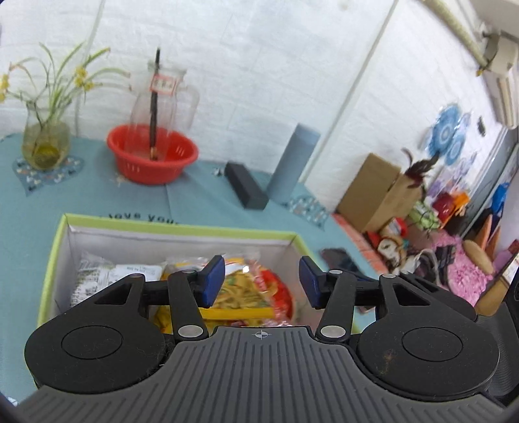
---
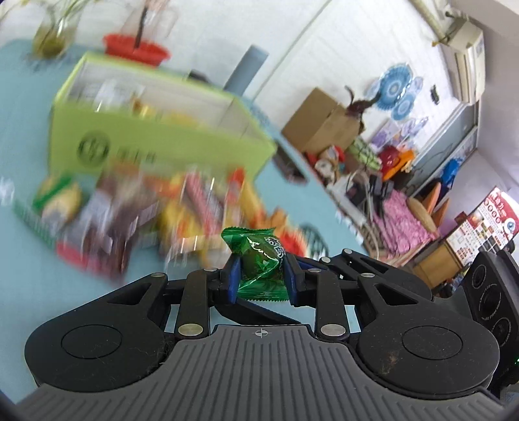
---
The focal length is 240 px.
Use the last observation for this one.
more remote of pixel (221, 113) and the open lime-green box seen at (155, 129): pixel (221, 113)
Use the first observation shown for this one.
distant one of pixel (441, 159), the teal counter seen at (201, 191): pixel (441, 159)
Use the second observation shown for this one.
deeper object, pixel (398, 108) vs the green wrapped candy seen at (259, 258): pixel (398, 108)
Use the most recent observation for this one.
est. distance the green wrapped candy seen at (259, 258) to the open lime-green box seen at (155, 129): 175 millimetres
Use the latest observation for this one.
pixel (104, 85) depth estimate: 217 millimetres
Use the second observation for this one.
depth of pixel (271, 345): 55 millimetres
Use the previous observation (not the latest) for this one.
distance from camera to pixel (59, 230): 157 millimetres
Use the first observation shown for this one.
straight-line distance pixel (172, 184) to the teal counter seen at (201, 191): 61 millimetres
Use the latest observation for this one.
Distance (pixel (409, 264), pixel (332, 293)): 2754 millimetres
